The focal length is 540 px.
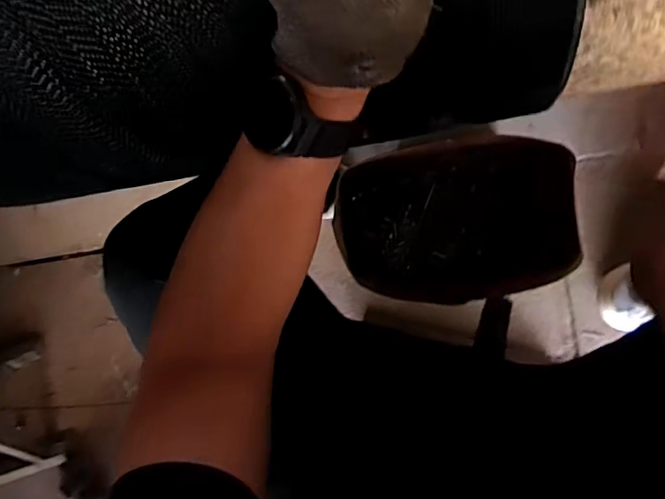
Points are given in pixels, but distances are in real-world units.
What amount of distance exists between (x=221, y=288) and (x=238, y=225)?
41mm

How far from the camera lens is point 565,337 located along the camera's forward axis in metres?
0.900

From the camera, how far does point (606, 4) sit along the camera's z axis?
0.327 meters

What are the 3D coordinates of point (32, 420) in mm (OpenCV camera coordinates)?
(-621, 343, 1123)

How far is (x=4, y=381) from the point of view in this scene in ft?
3.645

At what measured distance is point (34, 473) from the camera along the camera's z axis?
110.0cm

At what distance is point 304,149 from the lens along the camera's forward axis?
0.989ft

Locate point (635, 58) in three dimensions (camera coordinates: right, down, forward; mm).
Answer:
(222, -144, 400)

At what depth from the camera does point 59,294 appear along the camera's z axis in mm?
1108

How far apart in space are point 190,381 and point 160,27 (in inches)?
8.85

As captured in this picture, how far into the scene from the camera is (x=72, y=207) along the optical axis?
1.070m

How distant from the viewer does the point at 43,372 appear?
1126 millimetres

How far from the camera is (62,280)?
43.55 inches

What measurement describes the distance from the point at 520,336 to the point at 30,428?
951mm

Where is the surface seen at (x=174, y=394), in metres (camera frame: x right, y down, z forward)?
(-0.099, 0.086, 0.340)

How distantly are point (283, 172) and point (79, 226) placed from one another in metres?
0.918

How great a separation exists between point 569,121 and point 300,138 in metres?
0.691
